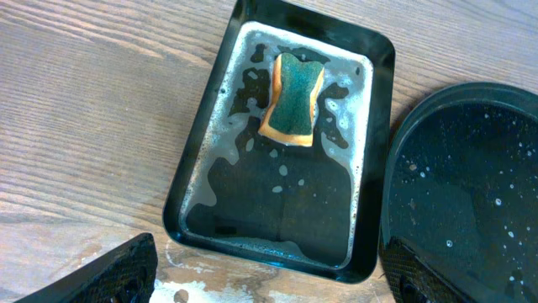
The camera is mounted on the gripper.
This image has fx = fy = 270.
(1) Whether the sponge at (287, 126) is to the gripper's right. Return JSON.
Solution: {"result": true}
(2) tcp to the sponge along the approach axis, how far
In meters, please. Return JSON.
Solution: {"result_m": 0.183}
